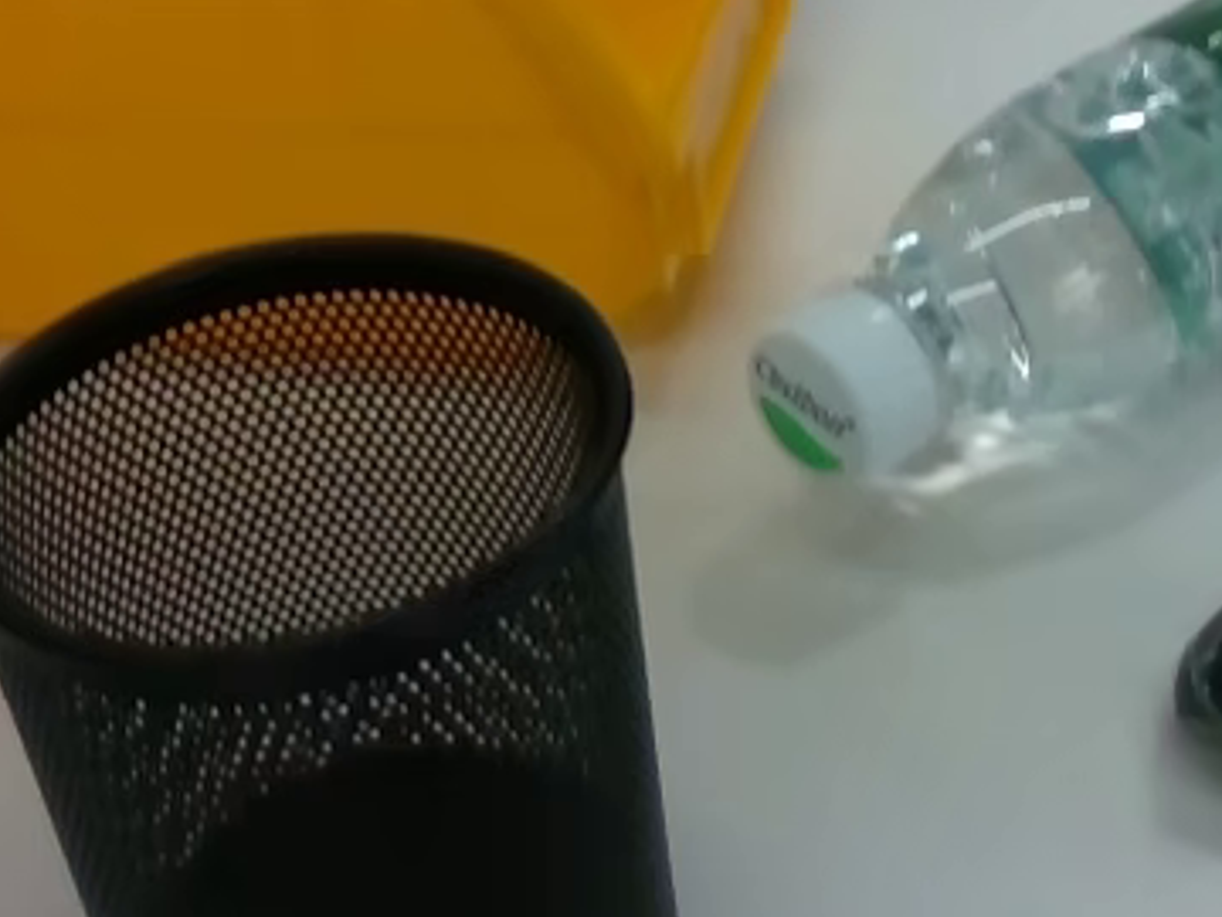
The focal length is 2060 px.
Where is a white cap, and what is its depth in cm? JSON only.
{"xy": [850, 392], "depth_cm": 33.7}
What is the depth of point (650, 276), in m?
0.389
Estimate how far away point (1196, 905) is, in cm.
29.4
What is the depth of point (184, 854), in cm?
23.4
